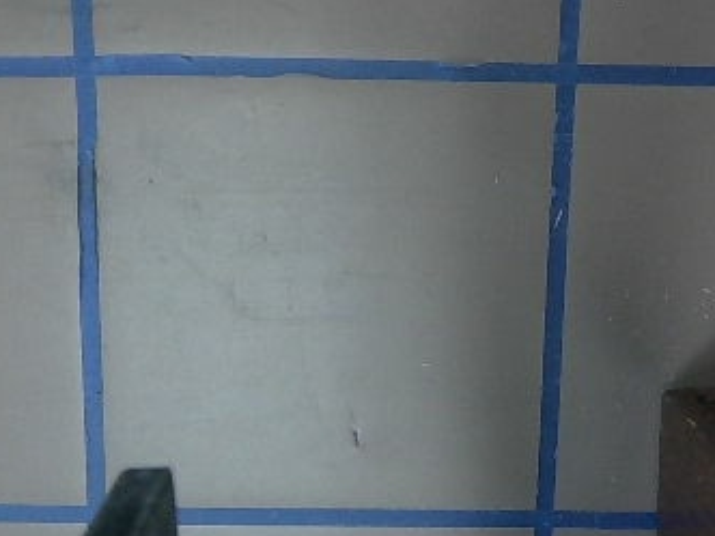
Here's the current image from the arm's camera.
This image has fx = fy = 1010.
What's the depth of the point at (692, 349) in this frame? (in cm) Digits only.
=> 51.5
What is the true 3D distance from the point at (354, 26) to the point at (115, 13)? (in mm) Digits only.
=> 116
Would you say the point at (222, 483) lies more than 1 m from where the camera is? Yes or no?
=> No.
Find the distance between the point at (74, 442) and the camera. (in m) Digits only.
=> 0.532
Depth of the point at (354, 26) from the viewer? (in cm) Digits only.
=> 48.8
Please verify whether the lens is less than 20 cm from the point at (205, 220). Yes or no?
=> No.
